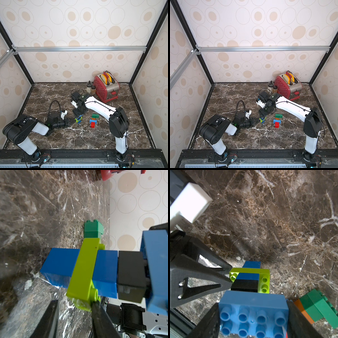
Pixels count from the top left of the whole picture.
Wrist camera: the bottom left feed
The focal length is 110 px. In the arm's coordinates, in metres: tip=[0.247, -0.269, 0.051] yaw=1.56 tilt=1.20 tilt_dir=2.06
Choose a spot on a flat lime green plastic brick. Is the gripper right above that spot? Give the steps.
Flat lime green plastic brick: at (84, 269)
Where the gripper would land: (74, 305)
Error right in the picture ≈ 0.008 m
Error up in the picture ≈ 0.029 m
Picture right, in the arm's axes = (cos(yaw), sin(yaw)) = (cos(1.56), sin(1.56)) = (0.011, 1.000)
Picture up, in the arm's axes = (-sin(yaw), cos(yaw)) = (-1.000, 0.011)
Move = error right × picture right + error up × picture up = 0.008 × (0.011, 1.000) + 0.029 × (-1.000, 0.011) = (-0.029, 0.008) m
Target = tip + move = (0.247, -0.269) + (-0.029, 0.008) = (0.218, -0.261) m
Length of the move = √((-0.029)² + 0.008²) = 0.030 m
Lined up (within 0.02 m)? 0.030 ≥ 0.02, so no
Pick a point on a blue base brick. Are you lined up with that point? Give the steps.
Blue base brick: at (59, 265)
Where the gripper would land: (74, 305)
Error right in the picture ≈ 0.011 m (measured parallel to the ground, though from here the point appears left of the landing spot)
Error up in the picture ≈ 0.030 m
Picture right, in the arm's axes = (cos(yaw), sin(yaw)) = (cos(1.56), sin(1.56)) = (0.011, 1.000)
Picture up, in the arm's axes = (-sin(yaw), cos(yaw)) = (-1.000, 0.011)
Move = error right × picture right + error up × picture up = 0.011 × (0.011, 1.000) + 0.030 × (-1.000, 0.011) = (-0.030, 0.011) m
Target = tip + move = (0.247, -0.269) + (-0.030, 0.011) = (0.217, -0.258) m
Length of the move = √((-0.030)² + 0.011²) = 0.032 m
Lined up (within 0.02 m)? 0.032 ≥ 0.02, so no
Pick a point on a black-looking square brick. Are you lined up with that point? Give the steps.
Black-looking square brick: at (131, 274)
Where the gripper would land: (74, 305)
Error right in the picture ≈ 0.009 m
Error up in the picture ≈ 0.028 m
Picture right, in the arm's axes = (cos(yaw), sin(yaw)) = (cos(1.56), sin(1.56)) = (0.011, 1.000)
Picture up, in the arm's axes = (-sin(yaw), cos(yaw)) = (-1.000, 0.011)
Move = error right × picture right + error up × picture up = 0.009 × (0.011, 1.000) + 0.028 × (-1.000, 0.011) = (-0.028, 0.009) m
Target = tip + move = (0.247, -0.269) + (-0.028, 0.009) = (0.219, -0.260) m
Length of the move = √((-0.028)² + 0.009²) = 0.029 m
Lined up (within 0.02 m)? 0.029 ≥ 0.02, so no
